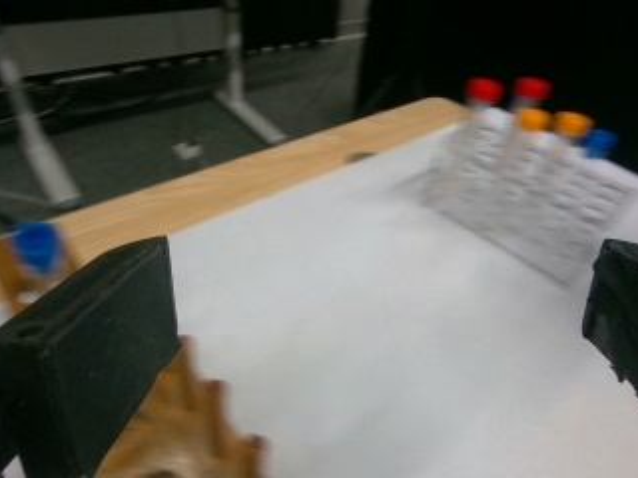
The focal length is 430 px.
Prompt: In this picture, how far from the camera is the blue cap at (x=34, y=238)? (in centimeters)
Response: about 17.5 cm

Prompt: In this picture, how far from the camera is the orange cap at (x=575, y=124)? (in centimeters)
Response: about 33.5 cm

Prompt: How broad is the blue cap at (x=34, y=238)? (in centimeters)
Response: about 1.9 cm

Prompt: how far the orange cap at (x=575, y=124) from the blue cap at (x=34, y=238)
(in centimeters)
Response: about 35.8 cm

